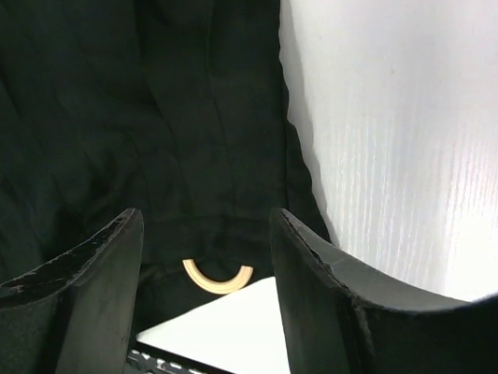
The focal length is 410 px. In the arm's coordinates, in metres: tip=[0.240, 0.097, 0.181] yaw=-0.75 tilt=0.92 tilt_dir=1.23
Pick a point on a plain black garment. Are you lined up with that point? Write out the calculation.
Plain black garment: pixel (102, 107)
Spot straight below the gripper: (312, 180)
Error right in the image ≈ -0.171 m
Error up in the image ≈ 0.057 m
Image right, in the arm's axes = (cos(yaw), sin(yaw)) = (cos(-0.75), sin(-0.75)) = (0.732, -0.682)
Image up, in the arm's axes = (-sin(yaw), cos(yaw)) = (0.682, 0.732)
Move = error right × image right + error up × image up = -0.171 × (0.732, -0.682) + 0.057 × (0.682, 0.732) = (-0.086, 0.158) m
New position = tip + move = (0.240, 0.097) + (-0.086, 0.158) = (0.154, 0.255) m
Distance to move = √((-0.086)² + 0.158²) = 0.180 m
Lined up (within 0.02 m)? 0.180 ≥ 0.02, so no
